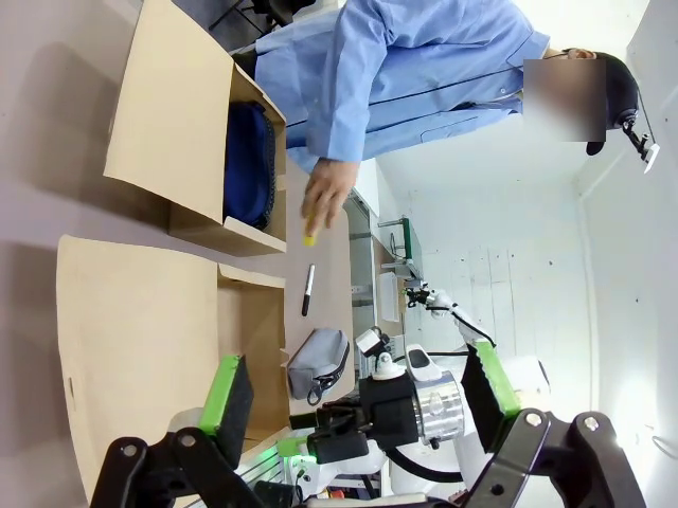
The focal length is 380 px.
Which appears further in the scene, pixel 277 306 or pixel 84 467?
pixel 277 306

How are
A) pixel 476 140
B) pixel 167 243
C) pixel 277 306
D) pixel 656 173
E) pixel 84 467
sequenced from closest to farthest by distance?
pixel 84 467
pixel 167 243
pixel 277 306
pixel 656 173
pixel 476 140

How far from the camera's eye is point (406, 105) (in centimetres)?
77.1

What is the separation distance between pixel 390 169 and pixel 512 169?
125.8cm

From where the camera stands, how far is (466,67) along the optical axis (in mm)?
685

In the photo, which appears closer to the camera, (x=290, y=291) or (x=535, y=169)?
(x=290, y=291)

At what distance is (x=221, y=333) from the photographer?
548mm

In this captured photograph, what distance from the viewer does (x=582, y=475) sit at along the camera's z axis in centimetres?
7.9

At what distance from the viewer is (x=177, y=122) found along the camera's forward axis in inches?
13.70

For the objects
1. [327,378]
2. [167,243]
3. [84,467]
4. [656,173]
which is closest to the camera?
[84,467]

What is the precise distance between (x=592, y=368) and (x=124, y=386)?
415.1 cm

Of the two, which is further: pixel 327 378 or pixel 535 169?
pixel 535 169

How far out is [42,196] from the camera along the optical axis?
0.905ft

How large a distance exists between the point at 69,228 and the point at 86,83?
15.9cm

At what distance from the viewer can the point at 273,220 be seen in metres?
0.621

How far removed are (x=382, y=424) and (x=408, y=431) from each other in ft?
0.104

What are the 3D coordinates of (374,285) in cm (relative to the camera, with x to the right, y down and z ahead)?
(19.7, 14.1, 211.4)

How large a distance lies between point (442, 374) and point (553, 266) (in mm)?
3741

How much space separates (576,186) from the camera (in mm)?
3585

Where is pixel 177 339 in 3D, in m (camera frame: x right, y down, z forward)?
(-0.154, 0.076, 0.340)

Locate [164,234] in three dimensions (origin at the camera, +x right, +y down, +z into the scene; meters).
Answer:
(-0.217, -0.031, 0.446)

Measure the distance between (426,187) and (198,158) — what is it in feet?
12.693

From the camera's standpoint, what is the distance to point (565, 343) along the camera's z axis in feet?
11.095
